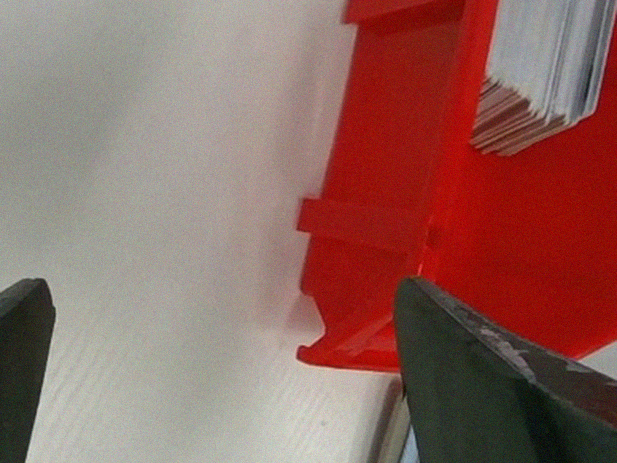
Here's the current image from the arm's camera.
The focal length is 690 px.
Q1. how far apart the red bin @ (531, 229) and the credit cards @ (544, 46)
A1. Approx. 9.8cm.

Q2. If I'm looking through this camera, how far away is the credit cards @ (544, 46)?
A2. Approx. 25.3cm.

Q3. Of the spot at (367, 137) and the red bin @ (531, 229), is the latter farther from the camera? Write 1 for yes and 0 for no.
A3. 1

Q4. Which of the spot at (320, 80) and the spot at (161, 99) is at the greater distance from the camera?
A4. The spot at (320, 80).

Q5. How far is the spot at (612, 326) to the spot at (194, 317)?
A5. Approx. 16.9cm.

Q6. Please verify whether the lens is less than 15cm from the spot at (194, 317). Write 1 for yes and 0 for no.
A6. 0

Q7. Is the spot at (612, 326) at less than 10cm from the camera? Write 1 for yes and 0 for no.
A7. 0

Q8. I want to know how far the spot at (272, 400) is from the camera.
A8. Approx. 29.3cm.

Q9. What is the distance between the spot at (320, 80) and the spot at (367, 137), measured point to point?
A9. Approx. 3.5cm.

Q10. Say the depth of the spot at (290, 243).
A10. Approx. 29.0cm.

